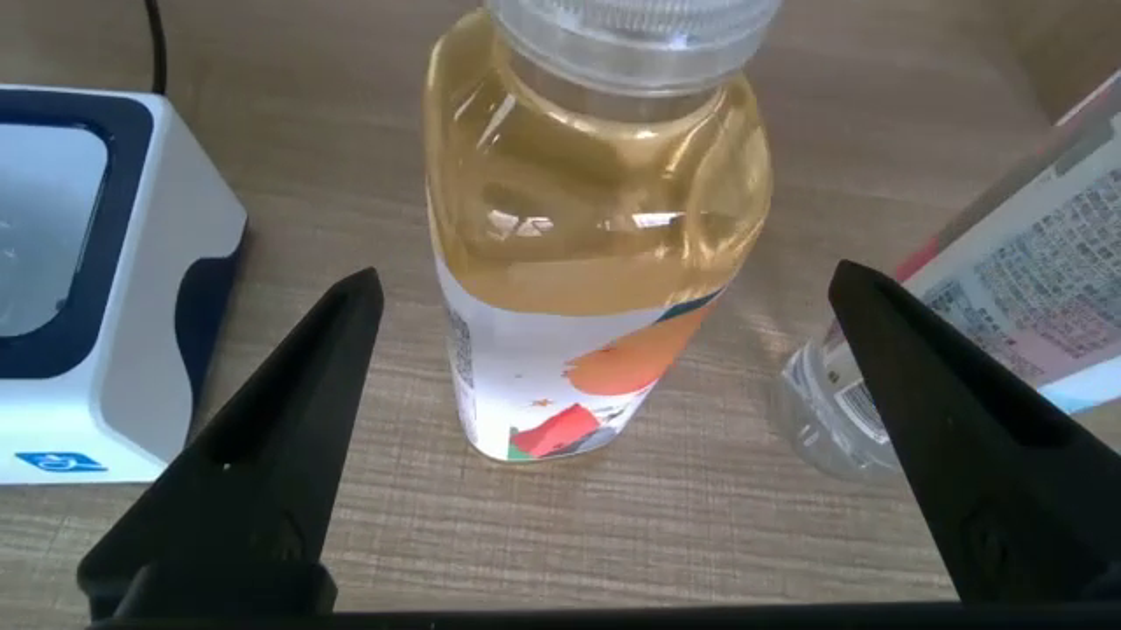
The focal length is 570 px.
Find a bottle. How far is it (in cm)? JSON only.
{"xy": [598, 156], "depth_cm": 8.4}
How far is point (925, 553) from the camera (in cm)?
21.8
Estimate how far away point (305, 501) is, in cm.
8.3
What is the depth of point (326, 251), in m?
0.241
